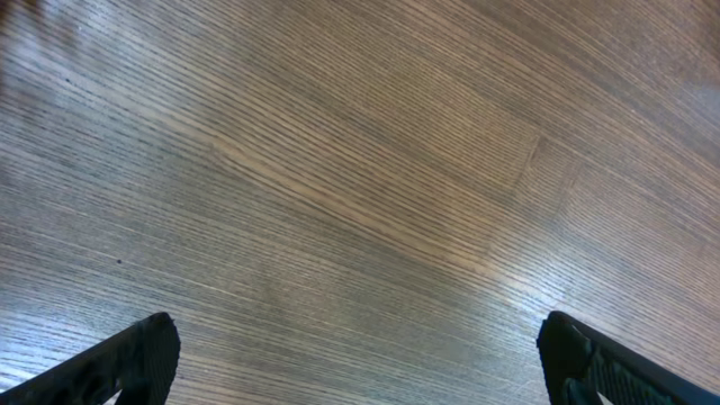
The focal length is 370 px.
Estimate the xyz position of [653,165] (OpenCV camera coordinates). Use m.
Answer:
(0.200, -0.026, 0.249)

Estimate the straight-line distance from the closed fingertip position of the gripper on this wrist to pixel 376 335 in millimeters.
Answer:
117

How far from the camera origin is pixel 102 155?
0.165 metres

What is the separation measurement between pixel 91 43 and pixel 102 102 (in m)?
0.026

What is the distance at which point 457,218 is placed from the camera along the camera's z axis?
0.698 feet

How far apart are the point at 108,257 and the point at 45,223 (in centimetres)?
2.9

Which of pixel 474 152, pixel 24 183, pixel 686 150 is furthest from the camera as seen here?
pixel 686 150

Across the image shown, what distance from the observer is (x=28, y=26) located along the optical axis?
155 millimetres

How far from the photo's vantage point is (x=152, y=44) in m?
0.167

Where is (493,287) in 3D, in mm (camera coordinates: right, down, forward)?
(80, 51, 222)

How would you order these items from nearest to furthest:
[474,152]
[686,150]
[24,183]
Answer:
[24,183] → [474,152] → [686,150]

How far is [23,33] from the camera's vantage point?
15.4 cm

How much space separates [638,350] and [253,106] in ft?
0.995

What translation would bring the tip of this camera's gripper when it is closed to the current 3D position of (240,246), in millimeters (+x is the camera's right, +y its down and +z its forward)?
(-60, -12, 87)

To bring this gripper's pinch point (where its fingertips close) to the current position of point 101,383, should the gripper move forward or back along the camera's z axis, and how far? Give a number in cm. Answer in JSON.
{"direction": "back", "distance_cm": 2.7}

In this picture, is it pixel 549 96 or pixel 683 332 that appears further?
pixel 683 332

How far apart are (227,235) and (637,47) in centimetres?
28.2

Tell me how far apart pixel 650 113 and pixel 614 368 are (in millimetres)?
248

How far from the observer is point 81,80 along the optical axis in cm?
16.1

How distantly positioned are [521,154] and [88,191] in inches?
9.03

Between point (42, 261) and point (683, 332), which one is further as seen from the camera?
point (683, 332)

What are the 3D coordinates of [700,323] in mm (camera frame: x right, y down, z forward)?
(253, 90, 271)

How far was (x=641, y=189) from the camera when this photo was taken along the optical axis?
0.248 metres

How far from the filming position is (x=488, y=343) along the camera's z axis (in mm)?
224

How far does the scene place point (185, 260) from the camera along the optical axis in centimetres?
17.6

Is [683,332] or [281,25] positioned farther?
[683,332]

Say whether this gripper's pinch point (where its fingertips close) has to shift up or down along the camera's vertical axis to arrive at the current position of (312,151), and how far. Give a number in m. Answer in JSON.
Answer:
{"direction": "up", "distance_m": 0.061}
